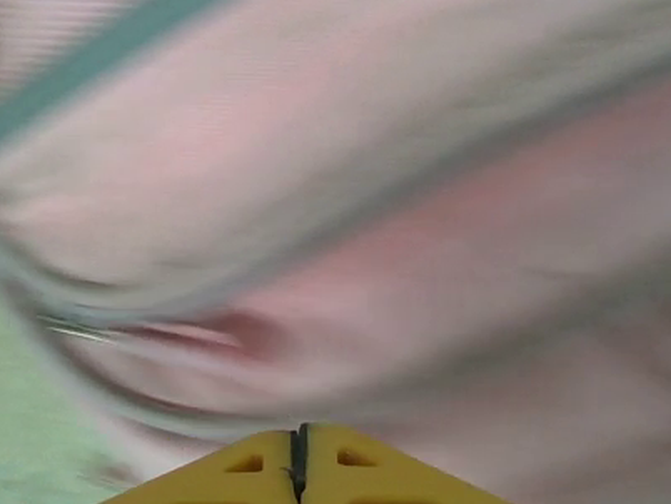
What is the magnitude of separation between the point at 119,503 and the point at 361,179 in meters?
0.16

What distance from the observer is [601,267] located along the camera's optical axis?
18.9 centimetres

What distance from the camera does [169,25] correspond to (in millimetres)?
242

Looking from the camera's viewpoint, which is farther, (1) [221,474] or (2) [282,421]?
(2) [282,421]

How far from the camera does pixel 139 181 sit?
24.7 cm

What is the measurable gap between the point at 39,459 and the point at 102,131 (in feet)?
0.44

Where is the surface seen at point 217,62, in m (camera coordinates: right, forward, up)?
(-0.043, 0.234, 0.069)

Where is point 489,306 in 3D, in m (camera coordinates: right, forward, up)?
(0.047, 0.204, -0.017)

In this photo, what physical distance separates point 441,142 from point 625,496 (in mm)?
116

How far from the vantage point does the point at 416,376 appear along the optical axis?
21.2 cm

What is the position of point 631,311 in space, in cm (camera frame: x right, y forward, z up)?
(8.4, 18.9, -1.7)

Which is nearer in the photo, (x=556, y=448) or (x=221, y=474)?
(x=221, y=474)

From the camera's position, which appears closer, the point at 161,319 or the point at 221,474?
the point at 221,474

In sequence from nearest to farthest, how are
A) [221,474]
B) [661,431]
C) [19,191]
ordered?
[221,474], [661,431], [19,191]

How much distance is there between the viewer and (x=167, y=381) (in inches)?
9.47

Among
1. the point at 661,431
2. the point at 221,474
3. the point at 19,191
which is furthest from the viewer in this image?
the point at 19,191

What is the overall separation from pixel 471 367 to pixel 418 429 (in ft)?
0.09

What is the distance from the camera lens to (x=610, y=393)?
0.19m

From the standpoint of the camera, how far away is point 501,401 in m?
0.20

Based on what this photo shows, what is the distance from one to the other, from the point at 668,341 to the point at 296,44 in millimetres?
148

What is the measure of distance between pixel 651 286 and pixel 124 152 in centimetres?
18.8

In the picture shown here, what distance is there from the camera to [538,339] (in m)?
0.20

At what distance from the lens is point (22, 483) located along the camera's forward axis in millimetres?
261
